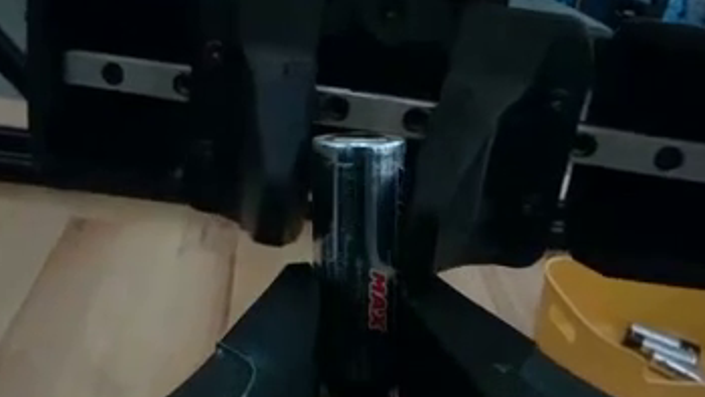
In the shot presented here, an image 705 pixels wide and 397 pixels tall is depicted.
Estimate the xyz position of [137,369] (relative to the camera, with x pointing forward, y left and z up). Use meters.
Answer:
(0.392, 0.132, -0.105)

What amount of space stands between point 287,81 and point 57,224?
44.4cm

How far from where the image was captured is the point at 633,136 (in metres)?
0.162

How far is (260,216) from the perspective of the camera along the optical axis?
101 mm

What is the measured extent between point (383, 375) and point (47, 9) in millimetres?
127

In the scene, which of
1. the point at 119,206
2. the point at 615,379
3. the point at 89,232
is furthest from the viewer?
the point at 119,206

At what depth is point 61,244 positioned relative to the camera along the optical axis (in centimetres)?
48.5

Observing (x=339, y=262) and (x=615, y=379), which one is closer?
(x=339, y=262)

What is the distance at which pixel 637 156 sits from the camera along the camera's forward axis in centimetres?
16.3

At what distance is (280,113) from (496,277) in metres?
0.478

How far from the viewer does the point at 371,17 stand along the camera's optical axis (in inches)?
6.67

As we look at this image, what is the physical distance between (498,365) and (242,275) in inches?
17.33

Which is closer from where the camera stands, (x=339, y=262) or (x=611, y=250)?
(x=339, y=262)

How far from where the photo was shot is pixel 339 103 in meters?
0.166

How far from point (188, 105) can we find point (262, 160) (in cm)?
5.8

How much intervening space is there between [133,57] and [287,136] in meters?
0.073

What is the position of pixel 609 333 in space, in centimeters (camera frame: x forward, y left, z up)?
(52.0, -19.2, -10.2)

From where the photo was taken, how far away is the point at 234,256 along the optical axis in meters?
0.519

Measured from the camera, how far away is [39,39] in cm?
16.1

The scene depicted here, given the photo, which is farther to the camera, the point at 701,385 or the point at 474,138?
the point at 701,385

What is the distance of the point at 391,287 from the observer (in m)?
0.099

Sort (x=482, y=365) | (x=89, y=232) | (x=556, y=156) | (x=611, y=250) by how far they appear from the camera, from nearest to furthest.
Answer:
(x=482, y=365), (x=556, y=156), (x=611, y=250), (x=89, y=232)

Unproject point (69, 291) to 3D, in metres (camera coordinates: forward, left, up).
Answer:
(0.440, 0.198, -0.065)
